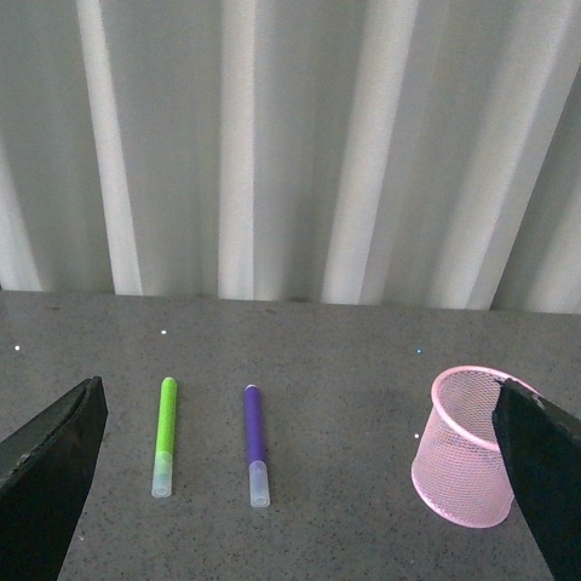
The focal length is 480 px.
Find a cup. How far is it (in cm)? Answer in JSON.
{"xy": [460, 449], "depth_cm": 34.4}
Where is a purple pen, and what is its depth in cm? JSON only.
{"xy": [254, 444], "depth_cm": 43.7}
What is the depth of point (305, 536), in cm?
37.3
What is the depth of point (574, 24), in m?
0.476
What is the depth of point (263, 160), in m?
0.557
